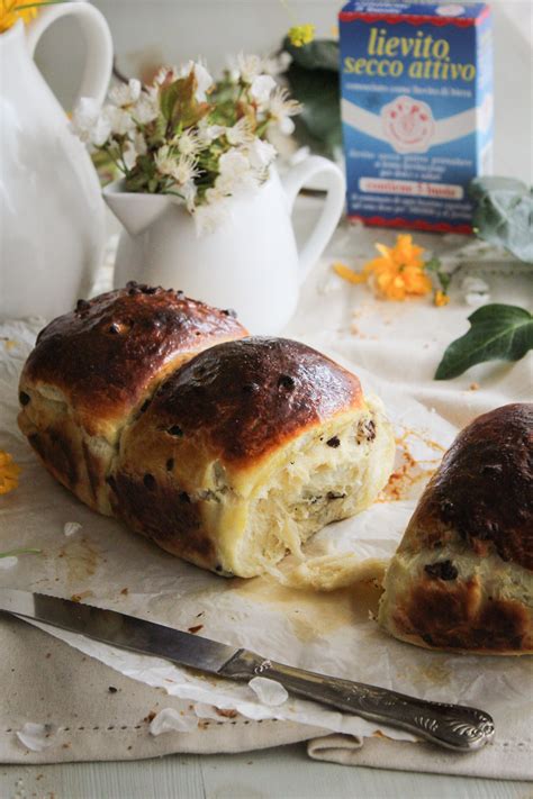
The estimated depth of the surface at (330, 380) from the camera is 27.8 inches.
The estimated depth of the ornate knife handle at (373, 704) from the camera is 24.3 inches.
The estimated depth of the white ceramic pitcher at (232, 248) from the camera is 32.8 inches.
